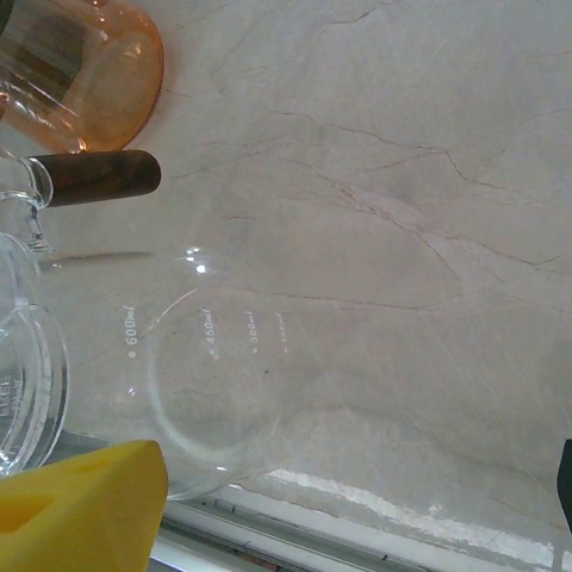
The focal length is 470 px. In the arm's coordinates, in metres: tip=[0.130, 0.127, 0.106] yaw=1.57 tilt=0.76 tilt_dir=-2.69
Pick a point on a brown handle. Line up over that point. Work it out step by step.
Brown handle: pixel (84, 178)
Where the gripper would land: (462, 423)
Error right in the picture ≈ -0.136 m
Error up in the picture ≈ 0.101 m
Picture right, in the arm's axes = (cos(yaw), sin(yaw)) = (cos(1.57), sin(1.57)) = (0.001, 1.000)
Picture up, in the arm's axes = (-sin(yaw), cos(yaw)) = (-1.000, 0.001)
Move = error right × picture right + error up × picture up = -0.136 × (0.001, 1.000) + 0.101 × (-1.000, 0.001) = (-0.101, -0.136) m
New position = tip + move = (0.130, 0.127) + (-0.101, -0.136) = (0.029, -0.009) m
Length of the move = √((-0.101)² + (-0.136)²) = 0.169 m
Lined up to begin with (within 0.02 m)? 0.169 ≥ 0.02, so no
